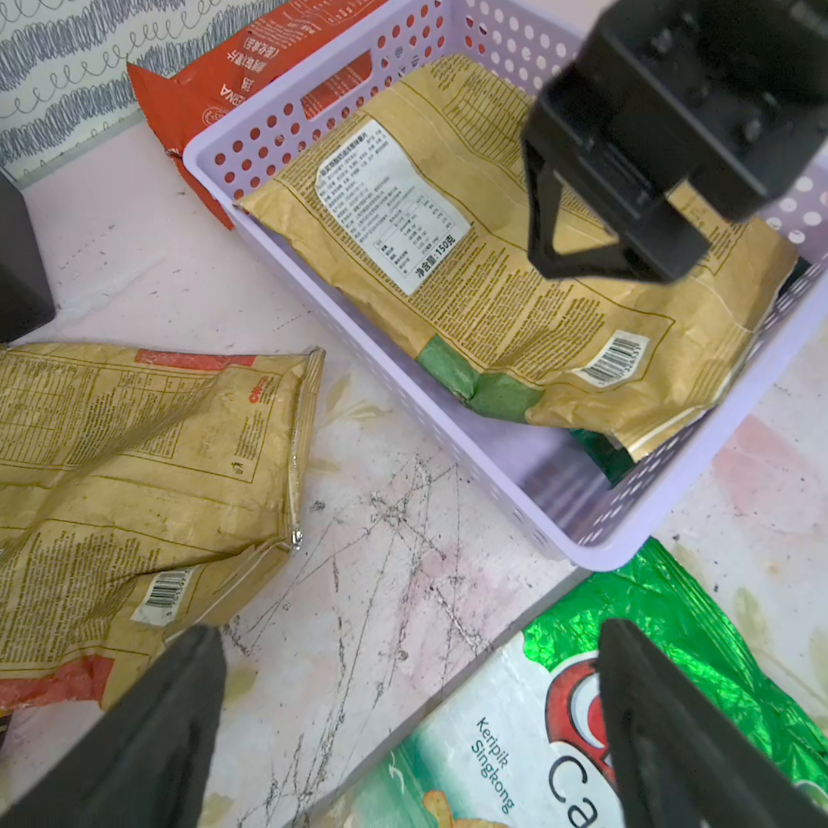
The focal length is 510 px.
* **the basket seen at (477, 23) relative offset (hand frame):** Right by 5.2 centimeters / up by 13.0 centimeters / forward by 40.7 centimeters
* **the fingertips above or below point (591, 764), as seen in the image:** Above
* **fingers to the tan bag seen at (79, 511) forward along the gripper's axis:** 15.3 centimeters
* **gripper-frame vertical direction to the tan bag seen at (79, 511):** Down
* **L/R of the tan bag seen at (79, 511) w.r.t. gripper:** Left
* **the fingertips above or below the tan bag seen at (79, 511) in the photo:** Below
